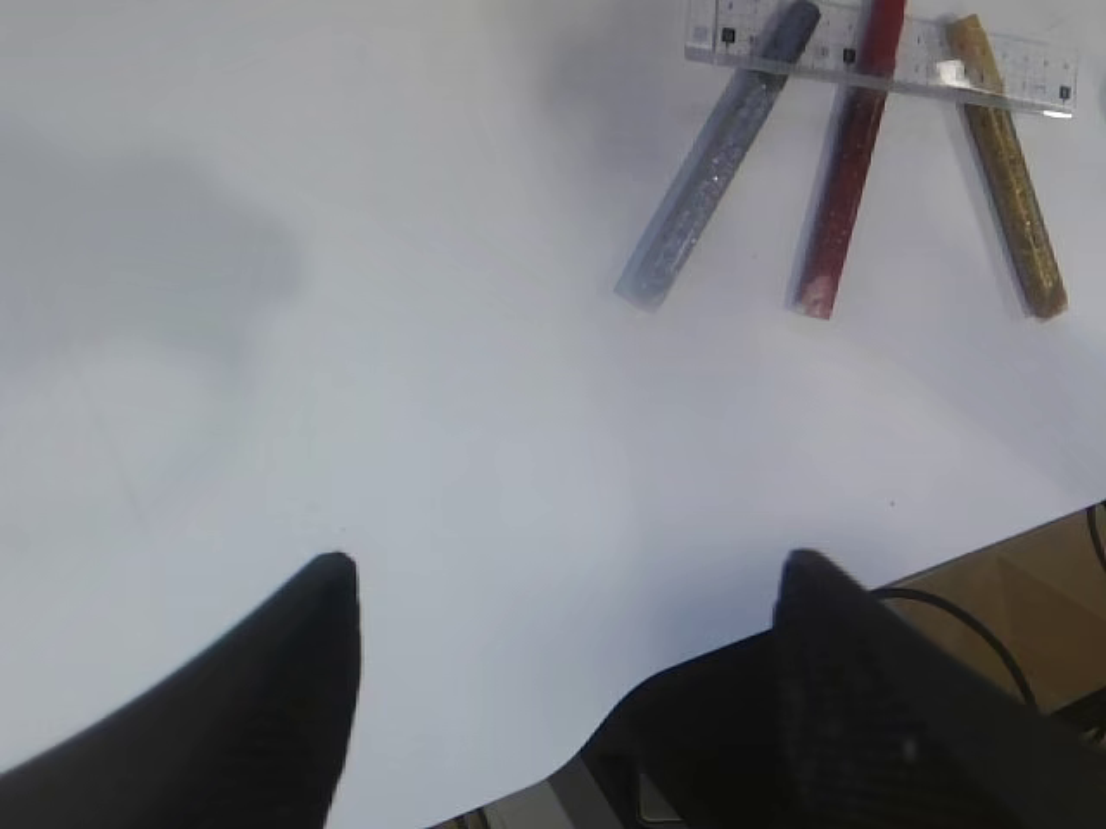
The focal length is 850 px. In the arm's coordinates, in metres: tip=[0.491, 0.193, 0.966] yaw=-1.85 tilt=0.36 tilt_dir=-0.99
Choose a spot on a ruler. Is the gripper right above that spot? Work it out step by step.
Ruler: at (1039, 69)
Spot straight below the gripper: (434, 421)
Offset right in the image: about 0.247 m
Offset up in the image: about 0.140 m
Image right, in the arm's axes = (cos(yaw), sin(yaw)) = (cos(-1.85), sin(-1.85)) = (-0.276, -0.961)
Image up, in the arm's axes = (-sin(yaw), cos(yaw)) = (0.961, -0.276)
Move = offset right * image right + offset up * image up = 0.247 * (-0.276, -0.961) + 0.140 * (0.961, -0.276) = (0.066, -0.276) m
New position = tip + move = (0.491, 0.193) + (0.066, -0.276) = (0.557, -0.083) m
Length of the move = sqrt(0.066^2 + (-0.276)^2) = 0.284 m
Lined up (within 0.02 m)? 0.284 >= 0.02, so no
